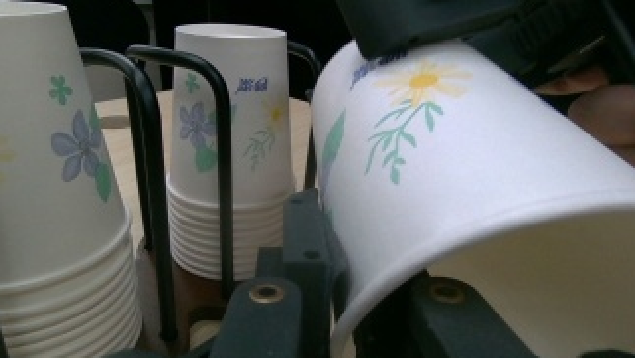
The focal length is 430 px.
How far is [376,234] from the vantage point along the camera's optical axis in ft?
0.253

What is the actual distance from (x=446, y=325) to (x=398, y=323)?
1.7cm

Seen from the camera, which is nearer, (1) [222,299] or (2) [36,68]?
(2) [36,68]

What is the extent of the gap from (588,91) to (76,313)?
0.700ft

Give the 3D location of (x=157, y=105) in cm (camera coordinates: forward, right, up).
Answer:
(14.5, -5.5, 2.5)

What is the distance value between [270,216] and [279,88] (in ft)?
0.214

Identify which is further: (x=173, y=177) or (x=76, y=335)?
(x=173, y=177)

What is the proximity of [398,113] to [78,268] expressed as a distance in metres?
0.117

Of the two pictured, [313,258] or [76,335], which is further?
[76,335]

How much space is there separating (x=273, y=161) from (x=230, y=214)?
0.036 meters

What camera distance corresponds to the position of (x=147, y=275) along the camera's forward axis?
0.222 metres

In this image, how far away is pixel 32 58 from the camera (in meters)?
0.117

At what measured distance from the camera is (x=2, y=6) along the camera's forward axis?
135 millimetres

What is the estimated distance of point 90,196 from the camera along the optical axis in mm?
140

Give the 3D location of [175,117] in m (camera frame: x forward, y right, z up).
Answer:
(0.206, -0.069, 0.030)

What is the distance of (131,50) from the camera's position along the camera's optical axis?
0.595 ft

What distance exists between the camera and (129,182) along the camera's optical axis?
0.342 metres

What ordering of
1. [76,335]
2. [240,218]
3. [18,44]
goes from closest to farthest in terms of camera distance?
[18,44] < [76,335] < [240,218]

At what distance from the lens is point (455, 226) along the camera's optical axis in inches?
2.59

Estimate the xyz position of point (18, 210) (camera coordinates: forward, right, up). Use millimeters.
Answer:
(122, -90, -9)

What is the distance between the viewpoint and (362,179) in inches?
3.44

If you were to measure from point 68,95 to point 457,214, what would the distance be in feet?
0.396

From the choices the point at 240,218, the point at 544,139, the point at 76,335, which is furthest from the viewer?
the point at 240,218
